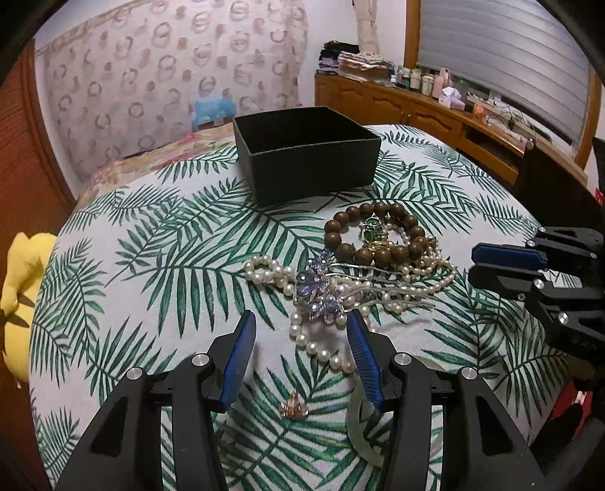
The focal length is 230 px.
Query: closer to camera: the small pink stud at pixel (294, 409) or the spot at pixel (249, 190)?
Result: The small pink stud at pixel (294, 409) is in front.
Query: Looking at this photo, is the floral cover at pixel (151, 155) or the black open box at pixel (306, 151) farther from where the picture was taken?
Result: The floral cover.
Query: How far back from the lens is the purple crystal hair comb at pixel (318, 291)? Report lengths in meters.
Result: Estimated at 0.135 m.
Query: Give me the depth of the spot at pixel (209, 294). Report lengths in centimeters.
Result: The spot at pixel (209, 294) sits about 15.5 cm away.
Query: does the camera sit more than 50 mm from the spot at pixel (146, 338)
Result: yes
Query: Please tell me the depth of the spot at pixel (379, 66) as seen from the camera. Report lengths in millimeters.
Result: About 1197 mm.
